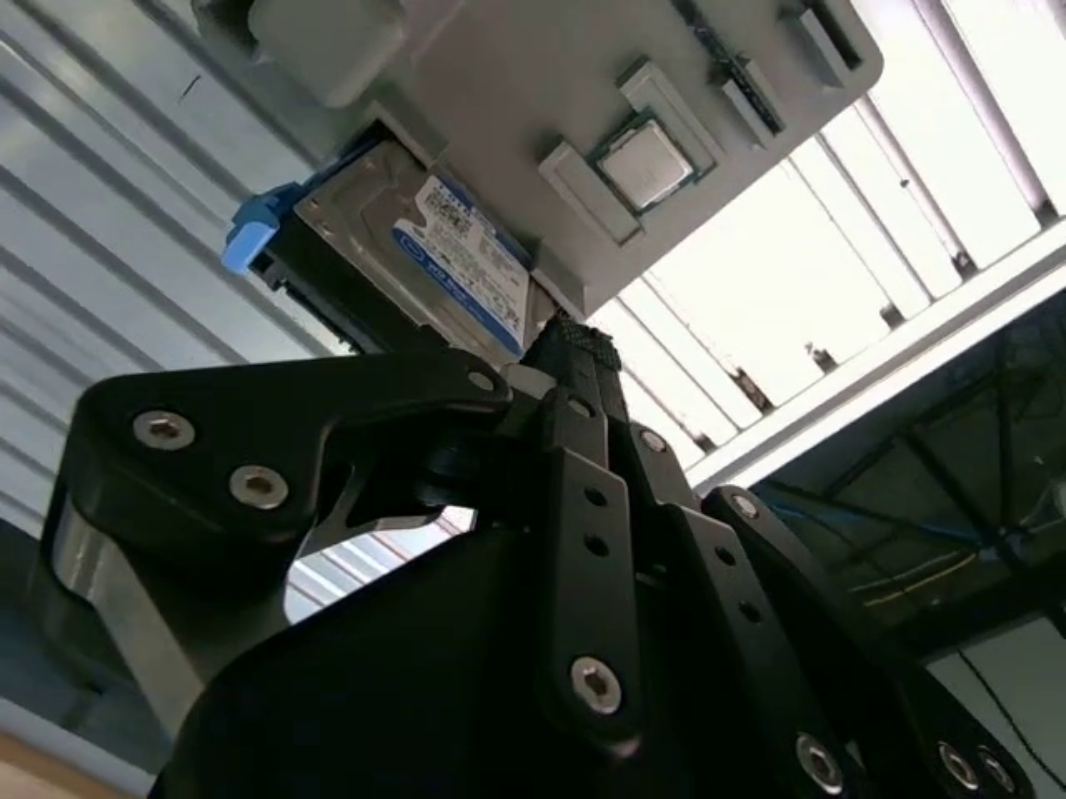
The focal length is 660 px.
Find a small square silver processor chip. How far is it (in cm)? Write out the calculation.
Pixel: (645, 165)
Opposite edges: (622, 137), (669, 193)
Size in pixels = √((669 − 622)² + (193 − 137)²) = 73 px
True size ≈ 3.3 cm
Distance from the camera = focal length × true size ÷ size in pixels = 660 × 3.3 ÷ 73 = 29.8 cm
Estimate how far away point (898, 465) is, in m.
1.339
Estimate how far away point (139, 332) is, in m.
0.360
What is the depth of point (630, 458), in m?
0.124
